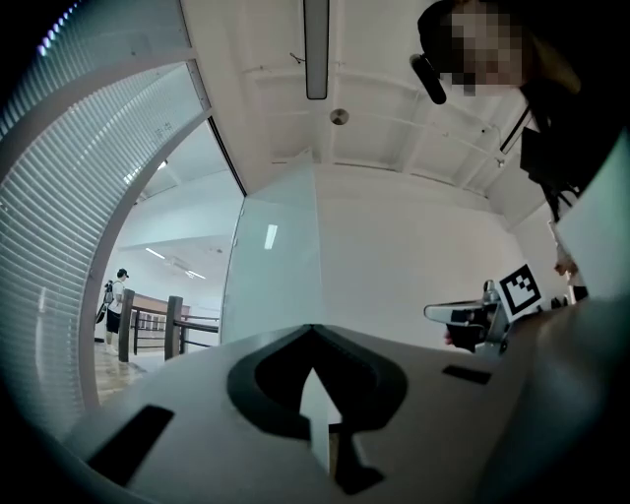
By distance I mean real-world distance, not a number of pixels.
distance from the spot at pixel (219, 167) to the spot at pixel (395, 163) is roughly 11.1 feet
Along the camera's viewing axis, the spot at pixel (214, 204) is 6.9 feet out.
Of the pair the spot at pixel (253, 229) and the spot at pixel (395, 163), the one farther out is the spot at pixel (395, 163).
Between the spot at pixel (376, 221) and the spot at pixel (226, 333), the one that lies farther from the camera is the spot at pixel (376, 221).
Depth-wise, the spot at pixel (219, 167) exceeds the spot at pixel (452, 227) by 2.2 feet.
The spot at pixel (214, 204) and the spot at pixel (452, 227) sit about 12.2 feet from each other.
